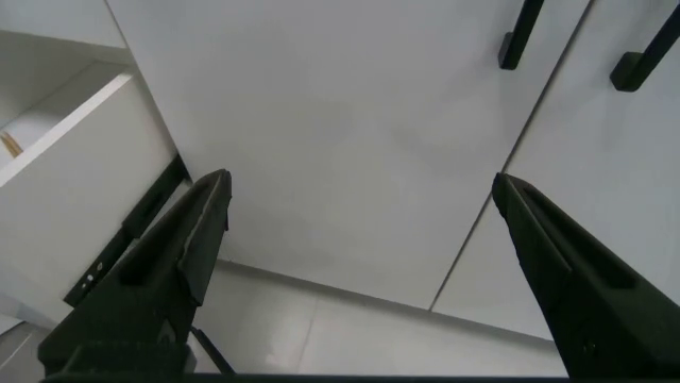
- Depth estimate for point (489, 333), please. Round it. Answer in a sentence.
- Looking through the camera, point (489, 333) is about 0.59 m away.
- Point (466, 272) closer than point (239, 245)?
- Yes.
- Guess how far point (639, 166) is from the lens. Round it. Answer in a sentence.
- Along the camera's viewing axis, point (639, 166) is 0.30 m out.
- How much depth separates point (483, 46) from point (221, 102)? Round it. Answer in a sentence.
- Compared with point (483, 46), point (221, 102) is farther from the lens by 0.10 m.
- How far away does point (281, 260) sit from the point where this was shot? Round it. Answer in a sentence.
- Measured from the camera, point (281, 260) is 0.59 m away.
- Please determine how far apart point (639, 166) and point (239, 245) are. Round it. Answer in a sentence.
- A straight line from point (639, 166) to point (239, 245) would be 0.53 m long.
